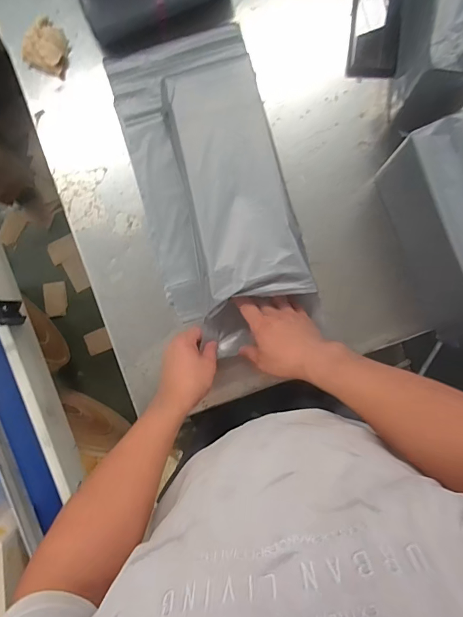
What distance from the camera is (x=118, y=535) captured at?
41.1cm

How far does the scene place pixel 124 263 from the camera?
2.223 feet

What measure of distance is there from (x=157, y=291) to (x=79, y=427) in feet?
2.225

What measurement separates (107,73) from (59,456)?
0.763 m

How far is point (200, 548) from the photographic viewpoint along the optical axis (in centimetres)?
26.7

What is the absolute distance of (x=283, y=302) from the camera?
24.38 inches

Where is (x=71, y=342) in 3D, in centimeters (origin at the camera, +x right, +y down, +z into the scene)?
(-59.9, 13.0, 148.2)

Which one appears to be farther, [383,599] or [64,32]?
[64,32]

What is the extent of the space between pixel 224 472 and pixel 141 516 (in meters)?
0.159

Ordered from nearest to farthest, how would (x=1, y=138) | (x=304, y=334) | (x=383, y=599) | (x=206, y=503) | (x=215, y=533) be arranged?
(x=383, y=599)
(x=215, y=533)
(x=206, y=503)
(x=304, y=334)
(x=1, y=138)

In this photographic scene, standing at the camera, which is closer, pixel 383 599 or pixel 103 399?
pixel 383 599

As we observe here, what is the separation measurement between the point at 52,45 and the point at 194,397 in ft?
2.062

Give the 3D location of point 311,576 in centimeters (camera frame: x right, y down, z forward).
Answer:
(4.5, 15.3, 22.3)

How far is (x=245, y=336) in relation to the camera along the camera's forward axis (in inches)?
25.16

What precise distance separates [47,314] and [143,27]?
1.091 m

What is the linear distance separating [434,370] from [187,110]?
134.8 centimetres

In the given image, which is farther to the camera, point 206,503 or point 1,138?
point 1,138

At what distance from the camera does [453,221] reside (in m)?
0.544

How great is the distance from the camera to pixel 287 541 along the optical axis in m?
0.253

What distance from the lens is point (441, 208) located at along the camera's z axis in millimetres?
548

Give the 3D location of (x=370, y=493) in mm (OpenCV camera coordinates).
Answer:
(97, 130, 279)

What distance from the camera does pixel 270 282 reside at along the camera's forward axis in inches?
22.64

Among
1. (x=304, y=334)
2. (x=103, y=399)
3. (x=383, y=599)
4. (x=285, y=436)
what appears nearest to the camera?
(x=383, y=599)
